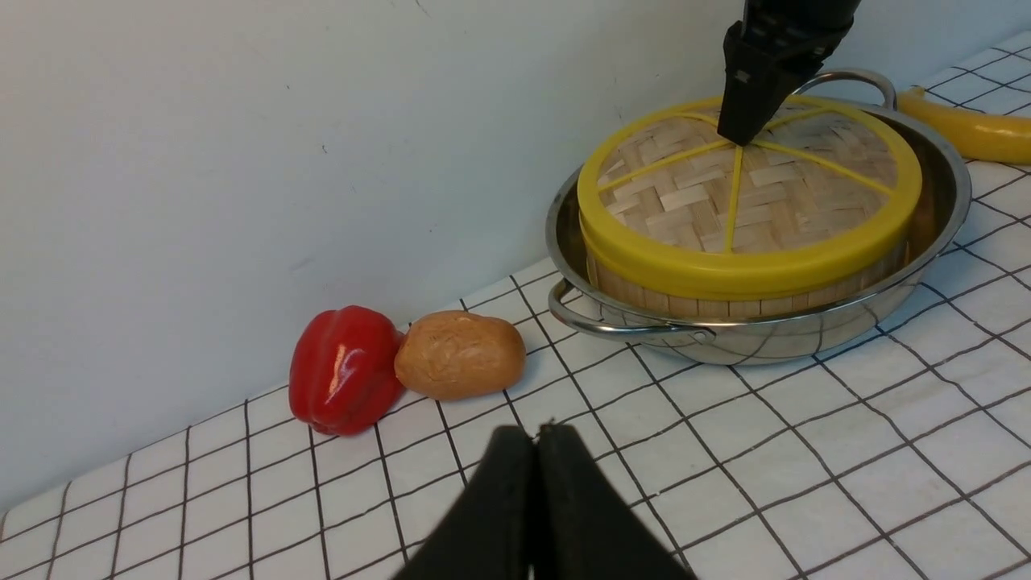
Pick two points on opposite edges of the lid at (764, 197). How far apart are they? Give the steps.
Real size: about 20.9 cm
Edges: (579, 203), (919, 193)
Size in the image = sqrt((919 - 579)^2 + (203 - 193)^2) = 340 px
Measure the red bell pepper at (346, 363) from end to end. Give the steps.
Real size: about 9.1 cm
Edges: (346, 307), (346, 435)
Size in the image = 435 - 307 = 128 px
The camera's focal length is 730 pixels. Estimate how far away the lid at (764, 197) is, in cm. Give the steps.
Depth = focal length * real size / size in the image = 730 * 20.9 / 340 = 44.9 cm
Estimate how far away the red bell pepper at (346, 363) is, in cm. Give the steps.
Depth = focal length * real size / size in the image = 730 * 9.1 / 128 = 51.9 cm
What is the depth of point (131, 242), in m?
0.503
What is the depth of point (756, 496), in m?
0.403
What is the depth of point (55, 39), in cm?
42.5
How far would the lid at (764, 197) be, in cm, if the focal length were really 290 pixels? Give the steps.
Depth = focal length * real size / size in the image = 290 * 20.9 / 340 = 17.8 cm
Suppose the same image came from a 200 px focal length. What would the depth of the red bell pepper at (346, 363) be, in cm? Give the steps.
Depth = focal length * real size / size in the image = 200 * 9.1 / 128 = 14.2 cm
